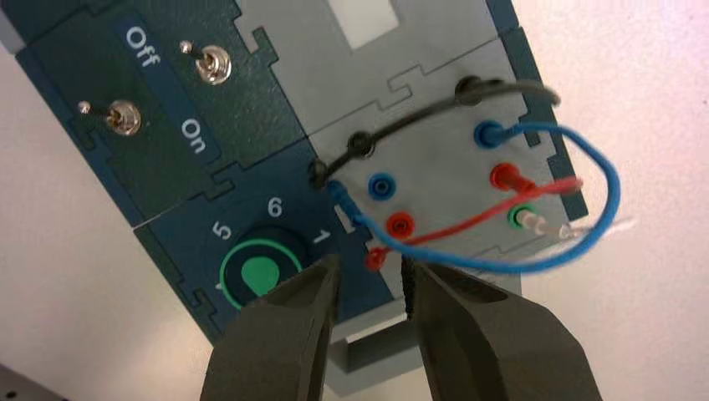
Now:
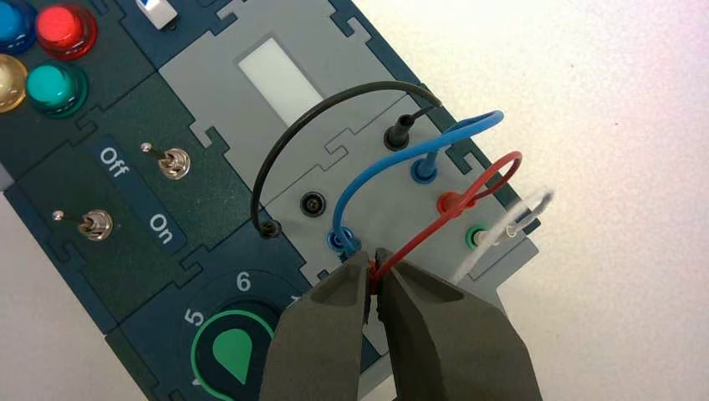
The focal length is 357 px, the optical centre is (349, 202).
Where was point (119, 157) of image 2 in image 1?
[148, 42]
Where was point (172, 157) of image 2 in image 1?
[212, 58]
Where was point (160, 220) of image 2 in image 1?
[193, 127]
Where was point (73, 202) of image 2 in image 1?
[96, 86]
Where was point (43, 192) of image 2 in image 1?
[61, 66]
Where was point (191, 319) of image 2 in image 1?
[219, 232]
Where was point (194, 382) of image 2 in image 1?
[217, 286]
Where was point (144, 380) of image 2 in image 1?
[170, 275]
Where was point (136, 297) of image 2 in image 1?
[165, 200]
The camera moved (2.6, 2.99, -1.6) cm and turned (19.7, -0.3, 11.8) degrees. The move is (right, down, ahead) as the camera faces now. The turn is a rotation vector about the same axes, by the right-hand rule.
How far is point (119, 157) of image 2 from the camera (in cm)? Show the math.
Same point in image 1: (148, 42)
Lens distortion: small
Corrected for the turn = (148, 42) rotated by (-19.7, 0.3, -11.8) degrees = (150, 214)
Shift in y = 214 - 157 = 57 px
Pixels from centre = 214 - 202 = 12 px
Depth = (focal length × move down - pixels from centre × move ahead) / shift = (357 × 2.99 - 12 × (-1.6)) / 57 = (1067.43 - (-19.2)) / 57 = 1086.63 / 57 = 19.1 cm
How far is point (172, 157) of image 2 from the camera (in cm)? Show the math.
Same point in image 1: (212, 58)
Lens distortion: small
Corrected for the turn = (212, 58) rotated by (-19.7, 0.3, -11.8) degrees = (210, 215)
Shift in y = 215 - 157 = 58 px
Pixels from centre = 215 - 202 = 13 px
Depth = (focal length × move down - pixels from centre × move ahead) / shift = (357 × 2.99 - 13 × (-1.6)) / 58 = (1067.43 - (-20.8)) / 58 = 1088.23 / 58 = 18.8 cm
